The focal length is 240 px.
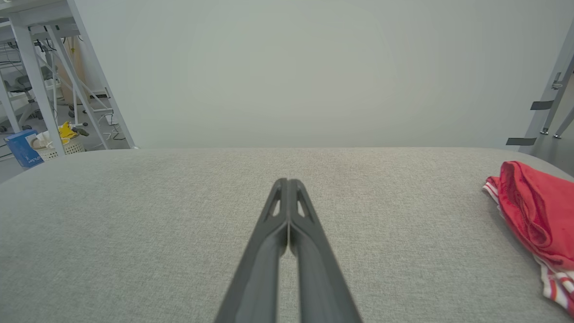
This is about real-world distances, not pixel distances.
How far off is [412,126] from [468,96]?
133 millimetres

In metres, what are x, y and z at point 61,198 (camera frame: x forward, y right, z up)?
(0.358, -0.365, -0.060)

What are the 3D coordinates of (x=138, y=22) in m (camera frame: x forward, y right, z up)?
(0.612, -0.399, 0.375)

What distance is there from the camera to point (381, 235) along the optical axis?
254 mm

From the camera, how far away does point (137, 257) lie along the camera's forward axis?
249 mm

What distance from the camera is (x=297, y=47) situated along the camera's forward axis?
57.2 centimetres

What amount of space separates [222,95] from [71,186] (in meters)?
0.413

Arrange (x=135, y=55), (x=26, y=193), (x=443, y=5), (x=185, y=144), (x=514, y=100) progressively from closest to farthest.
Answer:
1. (x=26, y=193)
2. (x=443, y=5)
3. (x=514, y=100)
4. (x=135, y=55)
5. (x=185, y=144)

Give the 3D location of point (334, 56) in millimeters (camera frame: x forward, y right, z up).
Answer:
(568, 111, 250)

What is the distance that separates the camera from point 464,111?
1.888 feet

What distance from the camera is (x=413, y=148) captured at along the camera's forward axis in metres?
0.454

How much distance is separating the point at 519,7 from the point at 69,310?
0.840 metres

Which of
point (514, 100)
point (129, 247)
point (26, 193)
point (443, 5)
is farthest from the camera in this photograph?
point (514, 100)

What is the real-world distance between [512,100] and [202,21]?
0.760 meters

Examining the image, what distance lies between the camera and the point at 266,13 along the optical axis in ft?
1.799

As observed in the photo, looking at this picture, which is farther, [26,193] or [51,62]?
[51,62]

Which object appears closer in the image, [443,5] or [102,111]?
[443,5]

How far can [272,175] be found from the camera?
0.369m

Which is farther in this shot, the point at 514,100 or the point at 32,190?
the point at 514,100

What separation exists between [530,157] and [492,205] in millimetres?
221

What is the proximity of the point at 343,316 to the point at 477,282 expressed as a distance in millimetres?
227

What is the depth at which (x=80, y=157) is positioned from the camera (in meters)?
0.518

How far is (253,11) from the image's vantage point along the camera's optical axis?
21.66 inches
